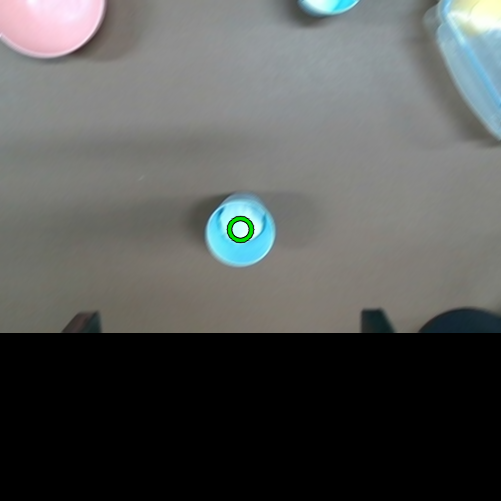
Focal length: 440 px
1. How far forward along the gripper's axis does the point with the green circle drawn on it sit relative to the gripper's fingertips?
15.2 inches
